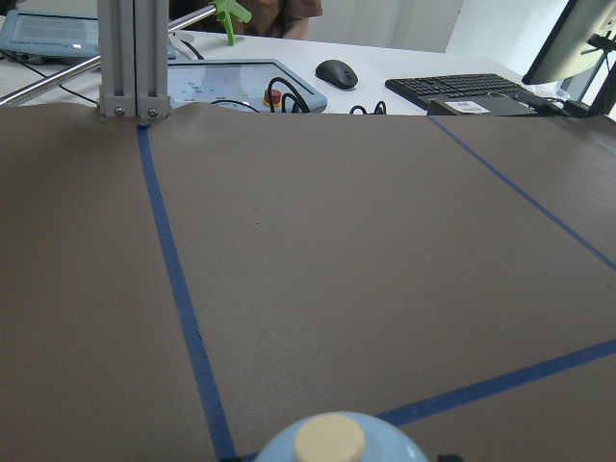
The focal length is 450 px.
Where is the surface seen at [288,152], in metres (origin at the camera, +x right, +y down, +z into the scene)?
(-0.021, -0.086, 0.476)

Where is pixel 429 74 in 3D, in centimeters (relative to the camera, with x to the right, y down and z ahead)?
(30.5, -39.6, 111.8)

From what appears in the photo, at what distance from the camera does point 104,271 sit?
298mm

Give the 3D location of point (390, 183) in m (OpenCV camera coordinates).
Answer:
(0.086, -0.052, 0.468)

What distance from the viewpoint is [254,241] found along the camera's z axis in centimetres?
35.3

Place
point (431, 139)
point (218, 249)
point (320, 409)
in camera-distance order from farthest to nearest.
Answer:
1. point (431, 139)
2. point (218, 249)
3. point (320, 409)

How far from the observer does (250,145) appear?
18.63 inches

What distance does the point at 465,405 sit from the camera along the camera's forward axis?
0.271 m

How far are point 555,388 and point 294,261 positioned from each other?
0.199 meters

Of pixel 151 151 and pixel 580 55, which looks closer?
pixel 151 151

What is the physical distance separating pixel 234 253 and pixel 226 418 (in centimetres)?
13.2

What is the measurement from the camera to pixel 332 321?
0.995 feet

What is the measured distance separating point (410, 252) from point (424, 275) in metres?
0.028

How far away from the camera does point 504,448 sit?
254 millimetres

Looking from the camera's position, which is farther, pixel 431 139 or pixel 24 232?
pixel 431 139

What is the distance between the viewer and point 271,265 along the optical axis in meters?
0.335

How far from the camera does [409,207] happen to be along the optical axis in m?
0.440

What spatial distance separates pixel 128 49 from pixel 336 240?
0.269 metres

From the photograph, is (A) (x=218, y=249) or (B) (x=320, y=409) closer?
(B) (x=320, y=409)

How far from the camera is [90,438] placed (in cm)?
21.4

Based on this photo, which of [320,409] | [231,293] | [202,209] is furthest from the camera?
[202,209]

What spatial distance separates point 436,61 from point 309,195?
0.987 metres

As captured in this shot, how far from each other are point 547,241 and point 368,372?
0.270 metres
